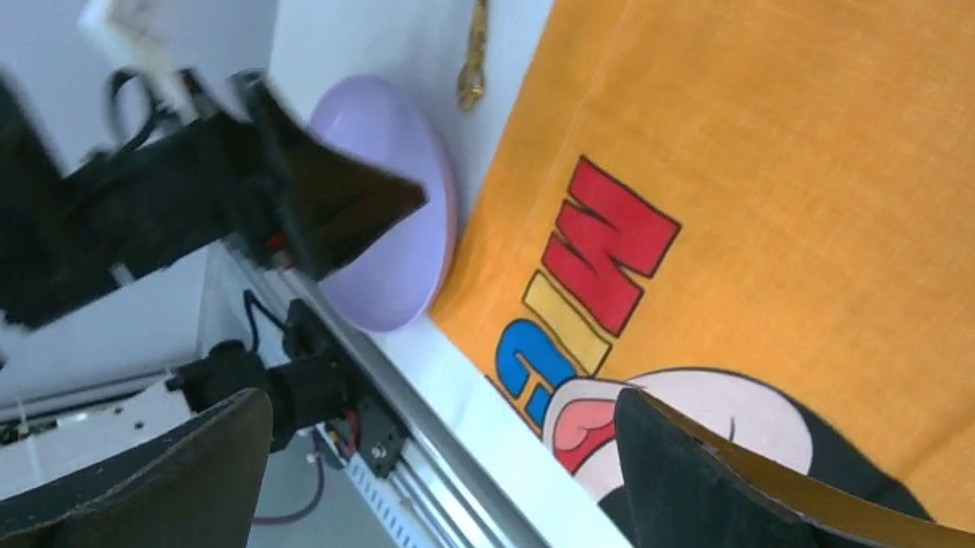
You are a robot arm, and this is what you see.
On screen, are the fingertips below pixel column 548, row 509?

no

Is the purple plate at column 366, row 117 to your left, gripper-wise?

yes

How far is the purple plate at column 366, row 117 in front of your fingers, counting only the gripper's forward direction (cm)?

36.6 cm

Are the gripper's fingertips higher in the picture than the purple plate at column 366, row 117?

no

